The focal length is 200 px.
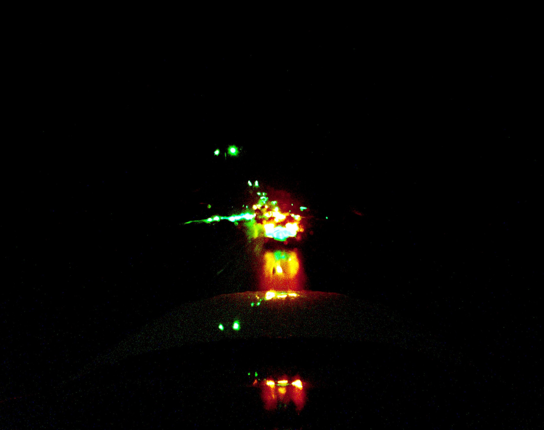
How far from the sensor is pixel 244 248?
29.7 feet

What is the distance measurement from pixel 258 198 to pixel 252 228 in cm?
868

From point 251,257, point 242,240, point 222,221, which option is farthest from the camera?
point 222,221

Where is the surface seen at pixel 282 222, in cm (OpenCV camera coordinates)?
(32, 40, 997)

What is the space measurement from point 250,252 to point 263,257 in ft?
3.46

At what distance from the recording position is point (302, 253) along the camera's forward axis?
7.78 metres

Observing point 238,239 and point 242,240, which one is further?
point 238,239

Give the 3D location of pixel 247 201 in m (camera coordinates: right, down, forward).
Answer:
(-8.09, -3.51, 57.67)

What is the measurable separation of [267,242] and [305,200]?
149ft

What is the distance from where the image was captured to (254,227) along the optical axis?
5760 centimetres

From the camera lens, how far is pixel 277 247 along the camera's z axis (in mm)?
9364

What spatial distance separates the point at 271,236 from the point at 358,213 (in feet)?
63.3

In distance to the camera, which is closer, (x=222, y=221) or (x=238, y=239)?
(x=238, y=239)

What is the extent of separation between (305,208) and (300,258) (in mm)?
48593

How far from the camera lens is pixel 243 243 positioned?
1037cm

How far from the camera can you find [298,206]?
54656mm

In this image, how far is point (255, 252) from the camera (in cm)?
791

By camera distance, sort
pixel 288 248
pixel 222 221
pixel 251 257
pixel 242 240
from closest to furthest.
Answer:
1. pixel 251 257
2. pixel 288 248
3. pixel 242 240
4. pixel 222 221

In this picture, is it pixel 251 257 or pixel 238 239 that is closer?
pixel 251 257

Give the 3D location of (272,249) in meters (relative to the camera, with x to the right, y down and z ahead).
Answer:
(-0.13, 1.48, 8.48)

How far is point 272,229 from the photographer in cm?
991

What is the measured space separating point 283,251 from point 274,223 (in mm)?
1977

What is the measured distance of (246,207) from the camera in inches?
2268
